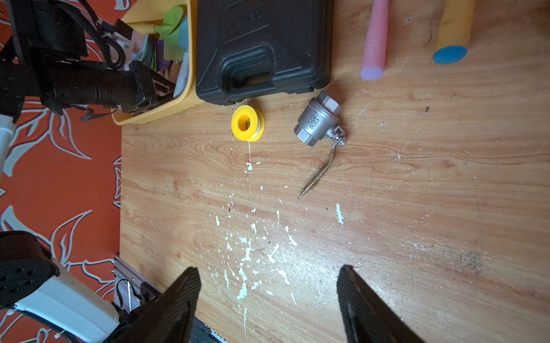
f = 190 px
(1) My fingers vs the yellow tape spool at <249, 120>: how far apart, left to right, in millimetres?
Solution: left by 41 millimetres
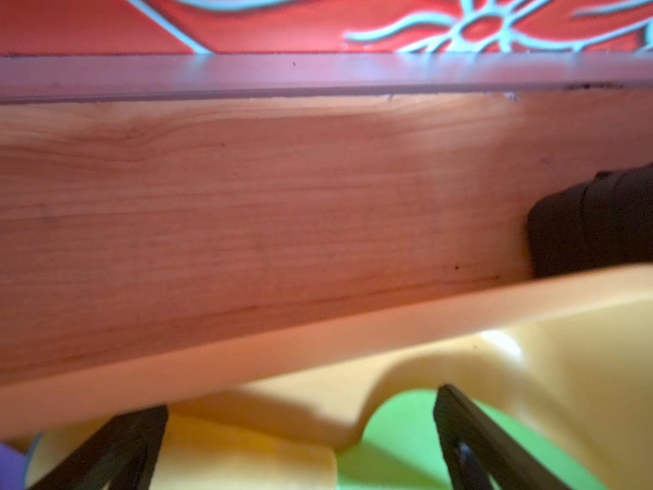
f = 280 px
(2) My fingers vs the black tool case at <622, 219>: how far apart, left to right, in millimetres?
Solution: right by 122 millimetres
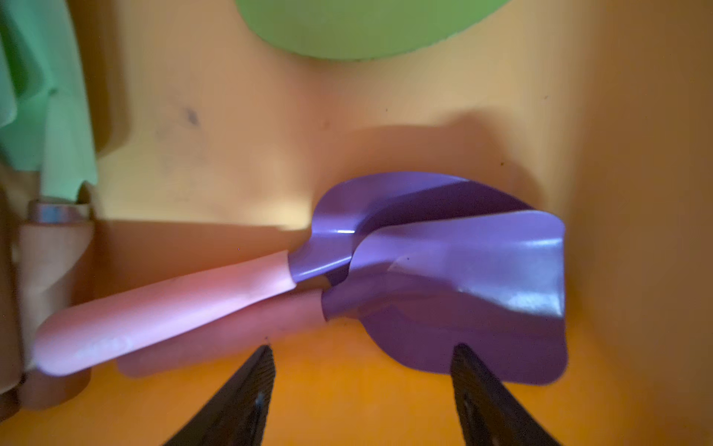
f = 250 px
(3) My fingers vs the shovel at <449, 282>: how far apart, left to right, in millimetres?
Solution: right by 37 millimetres
